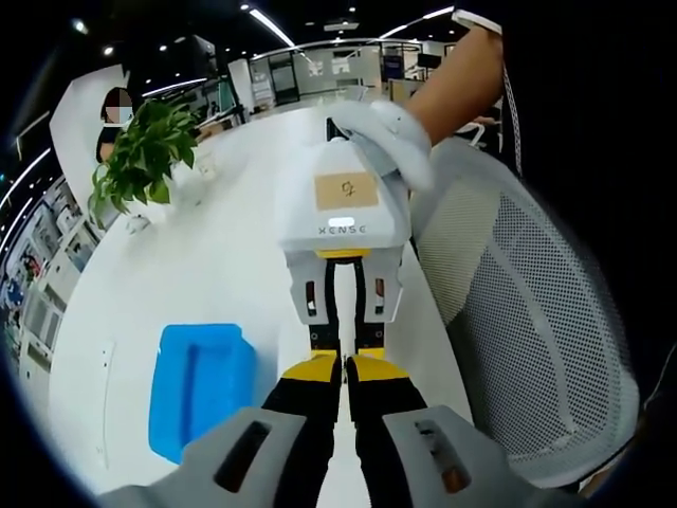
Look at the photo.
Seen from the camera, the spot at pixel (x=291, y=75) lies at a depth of 4.110 metres.
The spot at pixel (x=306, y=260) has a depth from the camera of 0.156 metres.
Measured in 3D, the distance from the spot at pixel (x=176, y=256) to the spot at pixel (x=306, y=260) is 0.394 metres.
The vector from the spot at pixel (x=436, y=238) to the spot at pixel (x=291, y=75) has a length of 5.974 metres.
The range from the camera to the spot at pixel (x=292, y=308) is 0.273 metres.
